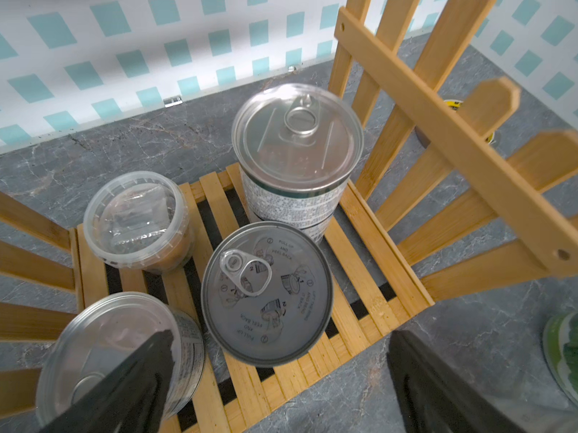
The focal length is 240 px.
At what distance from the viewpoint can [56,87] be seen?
28.7 cm

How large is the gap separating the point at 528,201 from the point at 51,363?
26.4 centimetres

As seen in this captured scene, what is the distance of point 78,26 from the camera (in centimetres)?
25.4

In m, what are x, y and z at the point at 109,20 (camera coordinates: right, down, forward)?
(-0.207, -0.212, 0.262)

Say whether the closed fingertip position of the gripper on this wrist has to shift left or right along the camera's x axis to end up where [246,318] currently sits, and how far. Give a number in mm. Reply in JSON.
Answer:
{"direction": "left", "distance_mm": 19}

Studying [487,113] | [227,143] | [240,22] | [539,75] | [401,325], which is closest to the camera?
[487,113]

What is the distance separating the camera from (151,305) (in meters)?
0.149

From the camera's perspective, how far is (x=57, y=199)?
25.9 cm

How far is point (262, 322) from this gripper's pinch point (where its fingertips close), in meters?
0.038

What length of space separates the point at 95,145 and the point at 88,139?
1.5 cm

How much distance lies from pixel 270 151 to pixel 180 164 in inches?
7.94

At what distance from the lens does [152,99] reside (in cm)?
35.5

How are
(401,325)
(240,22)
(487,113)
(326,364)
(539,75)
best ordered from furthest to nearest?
(539,75) > (240,22) > (401,325) > (326,364) > (487,113)

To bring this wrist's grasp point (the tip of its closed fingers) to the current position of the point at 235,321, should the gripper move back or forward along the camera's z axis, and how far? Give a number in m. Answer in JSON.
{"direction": "forward", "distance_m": 0.034}

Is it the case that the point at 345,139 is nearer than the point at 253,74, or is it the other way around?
the point at 345,139

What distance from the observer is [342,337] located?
207 millimetres

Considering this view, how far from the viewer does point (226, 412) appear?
0.181 m

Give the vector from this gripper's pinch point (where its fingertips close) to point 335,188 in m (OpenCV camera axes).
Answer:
(0.030, -0.063, 0.039)

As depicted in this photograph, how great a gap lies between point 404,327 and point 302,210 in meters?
0.167

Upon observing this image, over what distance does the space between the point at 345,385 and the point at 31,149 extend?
43.0 centimetres

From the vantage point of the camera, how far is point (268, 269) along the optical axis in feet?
0.471

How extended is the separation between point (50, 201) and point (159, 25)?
235 mm

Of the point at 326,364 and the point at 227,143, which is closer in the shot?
the point at 326,364

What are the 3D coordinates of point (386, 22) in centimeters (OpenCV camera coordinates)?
(6.6, -12.4, 16.4)

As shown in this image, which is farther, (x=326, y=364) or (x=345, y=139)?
(x=326, y=364)

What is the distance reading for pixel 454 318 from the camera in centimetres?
24.0

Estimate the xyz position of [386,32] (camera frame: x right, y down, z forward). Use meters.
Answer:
(0.067, -0.120, 0.168)
